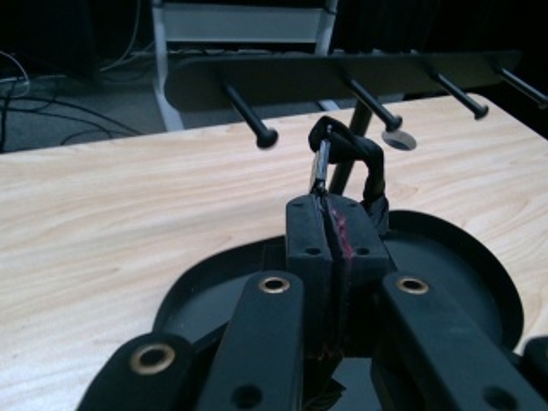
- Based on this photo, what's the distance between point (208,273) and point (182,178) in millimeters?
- Approximately 130 mm.
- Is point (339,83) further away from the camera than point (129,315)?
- No.
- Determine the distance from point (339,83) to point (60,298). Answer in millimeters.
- Approximately 252 mm.
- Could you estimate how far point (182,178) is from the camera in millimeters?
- Approximately 389 mm.
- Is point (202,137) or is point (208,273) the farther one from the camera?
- Point (202,137).
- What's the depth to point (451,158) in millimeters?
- Approximately 483 mm.
